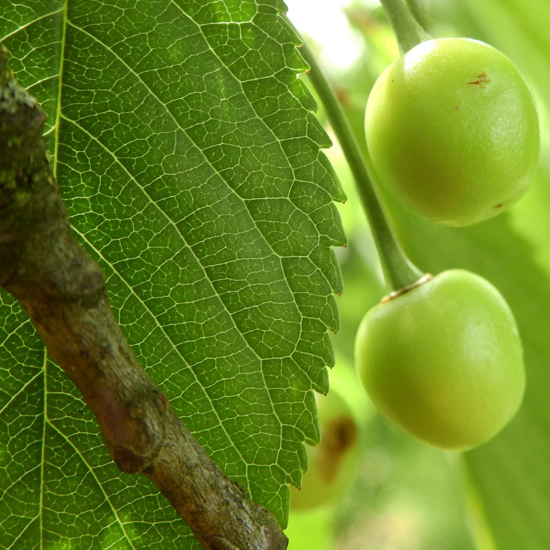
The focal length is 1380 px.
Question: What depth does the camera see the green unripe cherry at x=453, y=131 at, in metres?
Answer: It's about 0.099 metres away.

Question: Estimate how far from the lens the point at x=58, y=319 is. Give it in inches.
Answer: About 3.3 inches.

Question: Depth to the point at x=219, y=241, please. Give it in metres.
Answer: It's about 0.097 metres away.

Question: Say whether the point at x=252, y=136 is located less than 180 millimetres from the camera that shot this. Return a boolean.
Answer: true

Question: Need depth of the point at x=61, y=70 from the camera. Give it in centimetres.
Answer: The point at x=61, y=70 sits about 9.8 centimetres away.

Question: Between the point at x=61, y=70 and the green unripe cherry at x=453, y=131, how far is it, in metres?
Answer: Approximately 0.028 metres.

